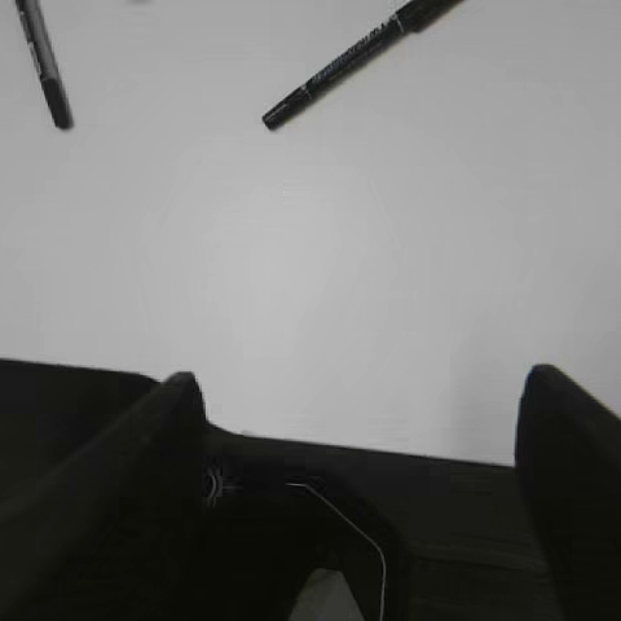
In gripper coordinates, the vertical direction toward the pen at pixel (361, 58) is up.
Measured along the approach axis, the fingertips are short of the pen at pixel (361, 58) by 26.4 cm.
